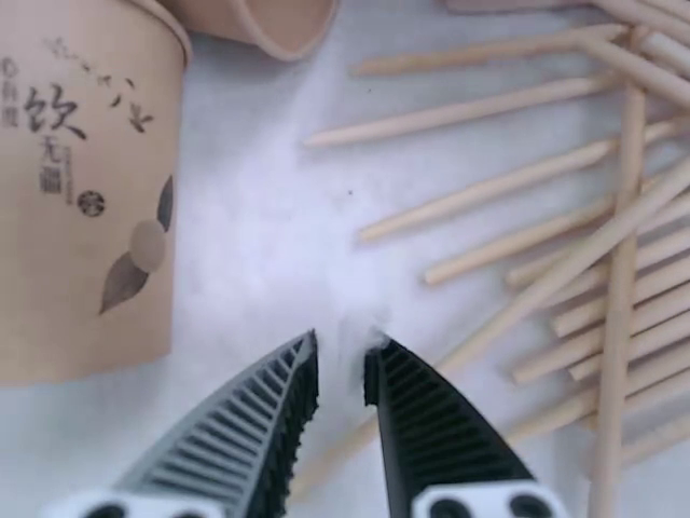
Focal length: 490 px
The chopsticks @ column 561, row 259 are at a depth of 130 mm.
The distance from the camera to the cup @ column 86, row 183 is 105 mm.
The direct distance between the chopsticks @ column 561, row 259 and the surface at column 16, row 339 works out to 128 mm.
Of the surface at column 16, row 339 and the surface at column 424, row 178, the more remote from the camera is the surface at column 424, row 178.
By my estimate, the surface at column 593, row 359 is 124 mm from the camera.
